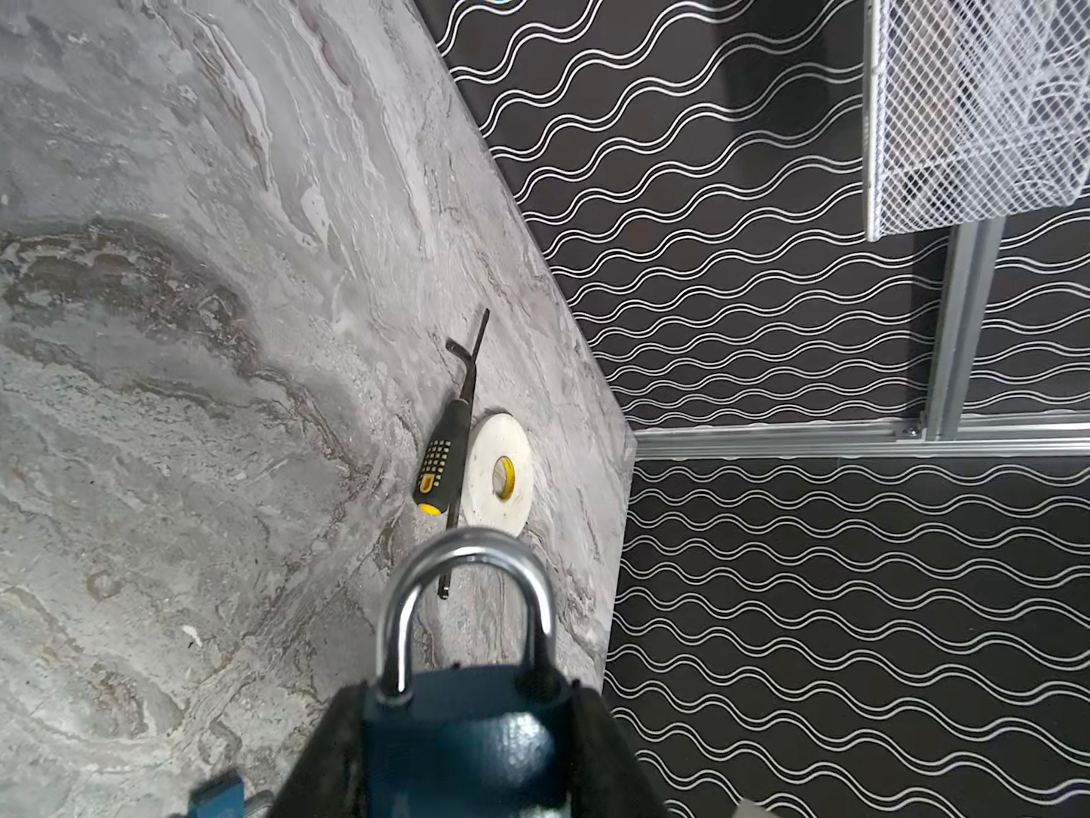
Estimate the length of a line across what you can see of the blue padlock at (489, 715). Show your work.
Physical span ≈ 3.3 cm
Opposite edges: (364, 715), (568, 715)
Span in pixels = 568 - 364 = 204 px
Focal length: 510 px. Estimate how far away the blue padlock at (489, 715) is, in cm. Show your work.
Distance = focal length × physical span / span in pixels = 510 × 3.3 / 204 = 8.2 cm
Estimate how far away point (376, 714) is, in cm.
8.1
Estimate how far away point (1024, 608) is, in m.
0.550
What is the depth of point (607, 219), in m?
0.589
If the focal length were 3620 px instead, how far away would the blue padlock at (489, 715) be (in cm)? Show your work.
Distance = focal length × physical span / span in pixels = 3620 × 3.3 / 204 = 58.6 cm
